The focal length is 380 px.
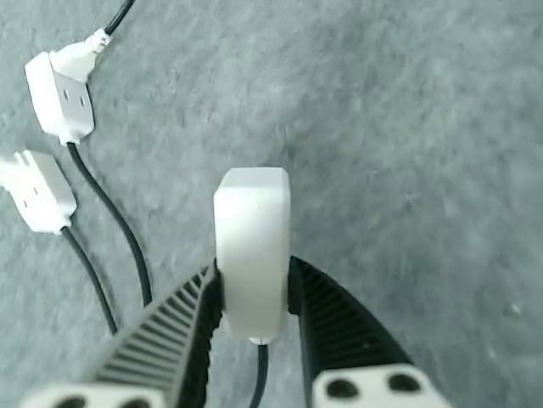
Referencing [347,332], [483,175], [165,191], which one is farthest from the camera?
[165,191]

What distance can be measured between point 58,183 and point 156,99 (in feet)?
0.235

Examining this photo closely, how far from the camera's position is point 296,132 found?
16.7 centimetres

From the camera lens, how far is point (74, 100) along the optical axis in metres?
0.203

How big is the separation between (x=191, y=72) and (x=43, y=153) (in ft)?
0.340

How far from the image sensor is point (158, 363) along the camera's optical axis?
0.271 feet

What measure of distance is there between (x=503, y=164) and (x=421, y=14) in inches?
2.61

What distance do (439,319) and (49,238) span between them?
20.2 centimetres

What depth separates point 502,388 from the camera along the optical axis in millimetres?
149

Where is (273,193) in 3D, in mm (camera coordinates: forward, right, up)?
(107, 3, 2)

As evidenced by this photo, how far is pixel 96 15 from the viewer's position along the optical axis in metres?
0.211

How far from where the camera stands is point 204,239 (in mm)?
184

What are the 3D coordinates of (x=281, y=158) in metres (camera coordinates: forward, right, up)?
(0.170, 0.008, 0.019)

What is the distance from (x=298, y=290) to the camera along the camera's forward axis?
0.113m

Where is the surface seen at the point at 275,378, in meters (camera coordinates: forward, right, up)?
(0.174, 0.005, -0.080)

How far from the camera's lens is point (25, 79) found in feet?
0.761

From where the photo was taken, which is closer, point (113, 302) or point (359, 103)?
point (359, 103)

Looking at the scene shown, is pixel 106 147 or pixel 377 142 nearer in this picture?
pixel 377 142

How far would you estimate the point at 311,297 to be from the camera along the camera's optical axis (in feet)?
0.347

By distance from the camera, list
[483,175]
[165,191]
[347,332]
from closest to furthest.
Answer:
[347,332]
[483,175]
[165,191]

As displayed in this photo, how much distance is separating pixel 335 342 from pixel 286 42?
0.418 feet

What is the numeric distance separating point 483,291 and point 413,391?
0.308ft

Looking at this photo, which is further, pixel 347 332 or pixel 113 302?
pixel 113 302
